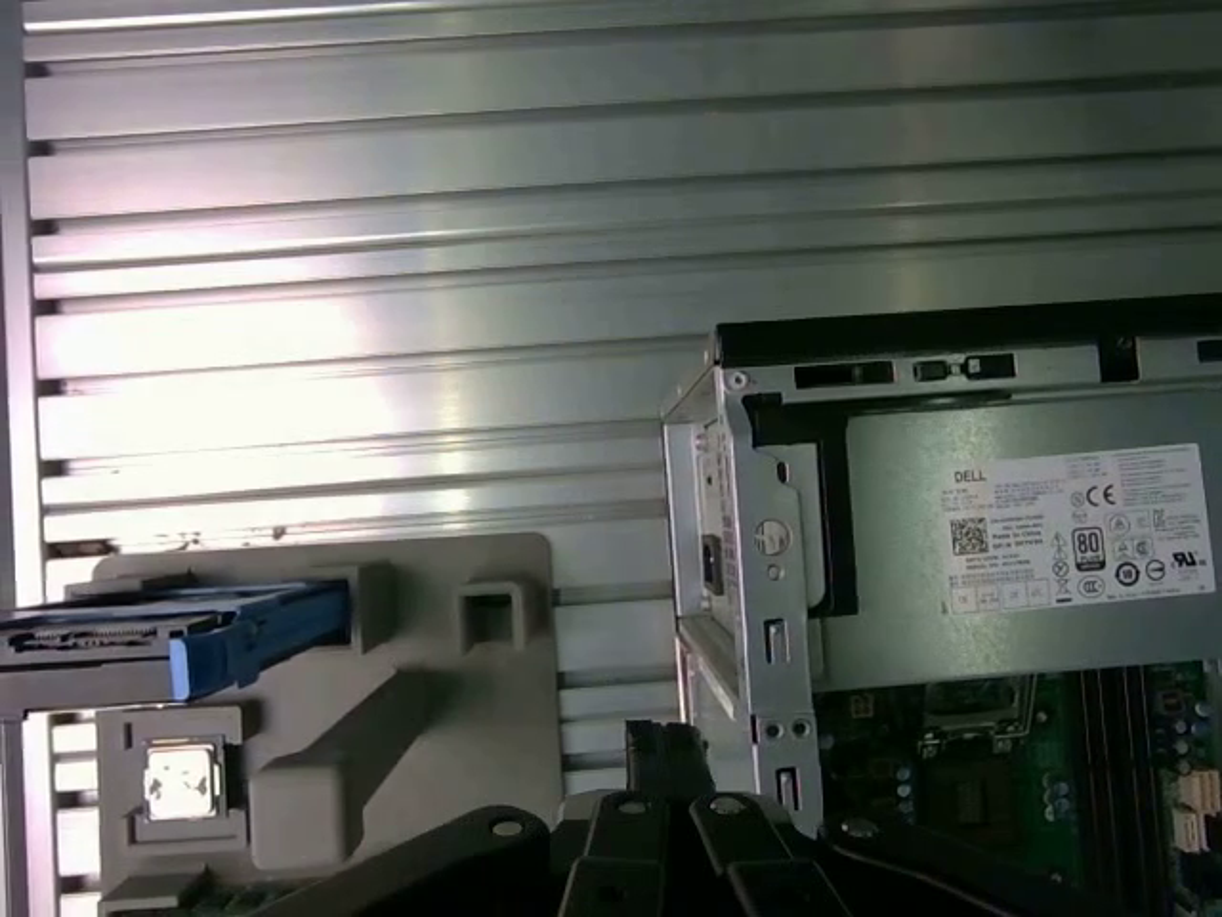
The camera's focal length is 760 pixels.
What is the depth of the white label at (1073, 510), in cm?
21.3
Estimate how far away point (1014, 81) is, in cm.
38.2
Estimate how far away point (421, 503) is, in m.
0.37
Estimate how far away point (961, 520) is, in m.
0.21
